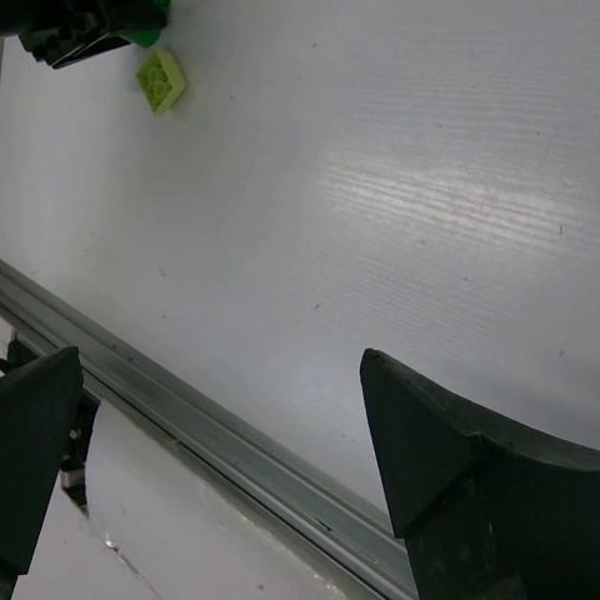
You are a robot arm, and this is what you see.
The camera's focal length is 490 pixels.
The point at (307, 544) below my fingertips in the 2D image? Yes
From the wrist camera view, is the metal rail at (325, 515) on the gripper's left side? No
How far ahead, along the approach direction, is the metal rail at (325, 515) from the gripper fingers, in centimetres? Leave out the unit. 2.4
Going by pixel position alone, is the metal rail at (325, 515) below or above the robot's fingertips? Below
